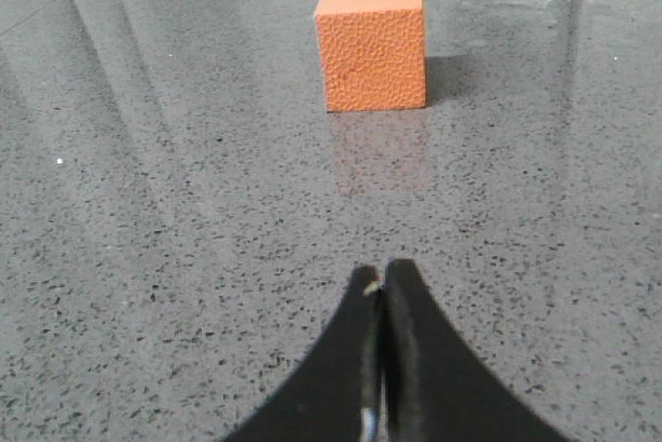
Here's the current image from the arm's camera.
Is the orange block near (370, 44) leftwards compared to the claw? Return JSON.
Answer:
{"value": true}
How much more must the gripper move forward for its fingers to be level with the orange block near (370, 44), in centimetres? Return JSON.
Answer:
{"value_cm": 23.7}
